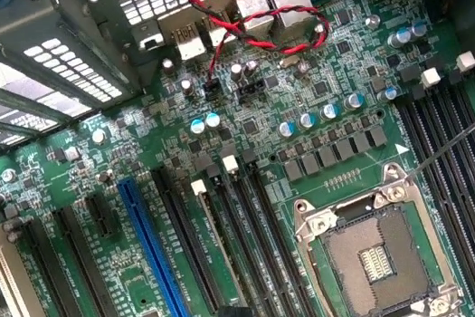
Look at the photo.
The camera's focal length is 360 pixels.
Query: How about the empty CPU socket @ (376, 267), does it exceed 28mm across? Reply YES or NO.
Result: YES.
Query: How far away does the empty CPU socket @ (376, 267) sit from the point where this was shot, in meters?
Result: Approximately 0.208m.
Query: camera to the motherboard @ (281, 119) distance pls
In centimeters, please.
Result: Approximately 20.6cm.
